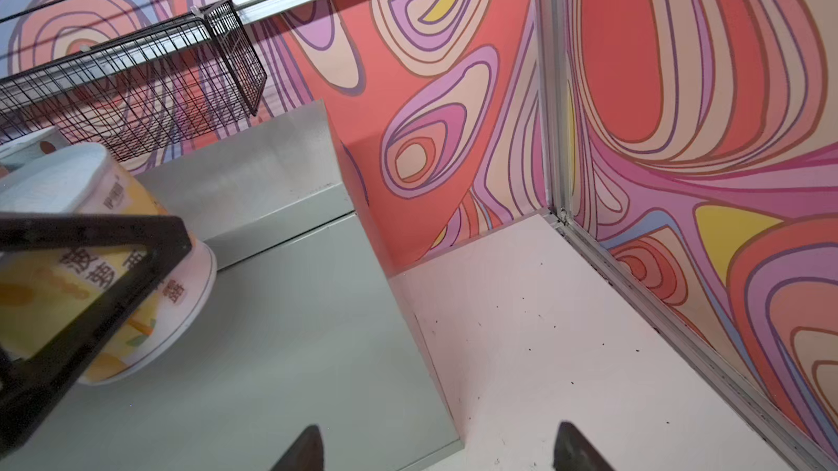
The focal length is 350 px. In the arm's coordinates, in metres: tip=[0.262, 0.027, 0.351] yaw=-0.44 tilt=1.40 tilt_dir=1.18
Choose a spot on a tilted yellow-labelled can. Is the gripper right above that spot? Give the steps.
Tilted yellow-labelled can: at (48, 183)
Spot straight below the gripper: below the picture
Gap right in the picture ≈ -0.134 m
Gap up in the picture ≈ 0.080 m
Picture right, in the arm's axes = (cos(yaw), sin(yaw)) = (cos(-0.44), sin(-0.44)) = (0.905, -0.426)
Picture up, in the arm's axes = (-sin(yaw), cos(yaw)) = (0.426, 0.905)
Move = gap right × picture right + gap up × picture up = -0.134 × (0.905, -0.426) + 0.080 × (0.426, 0.905) = (-0.087, 0.129) m
New position = tip + move = (0.262, 0.027) + (-0.087, 0.129) = (0.175, 0.156) m
Distance to move = √((-0.087)² + 0.129²) = 0.156 m
Lined up (within 0.02 m)? 0.156 ≥ 0.02, so no
